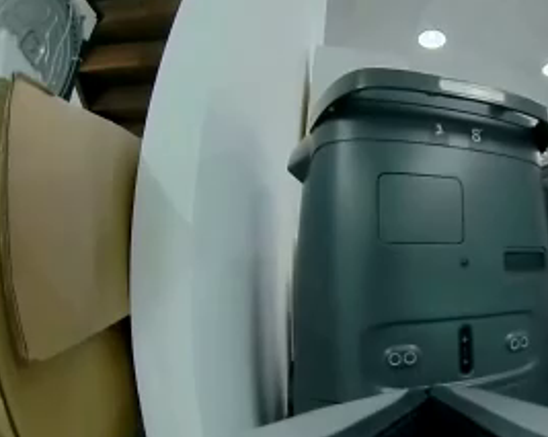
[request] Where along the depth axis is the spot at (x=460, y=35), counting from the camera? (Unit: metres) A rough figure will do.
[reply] It's 4.25 metres away.
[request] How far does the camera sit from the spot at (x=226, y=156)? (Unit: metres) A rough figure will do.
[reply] It's about 0.57 metres away.
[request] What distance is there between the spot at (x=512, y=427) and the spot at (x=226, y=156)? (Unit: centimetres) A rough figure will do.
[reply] It's about 56 centimetres.
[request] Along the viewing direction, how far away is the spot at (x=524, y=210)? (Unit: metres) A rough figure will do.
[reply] About 0.46 metres.
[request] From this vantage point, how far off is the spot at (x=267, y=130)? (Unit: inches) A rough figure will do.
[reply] Roughly 34 inches.
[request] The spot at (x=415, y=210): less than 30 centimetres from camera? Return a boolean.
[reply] False
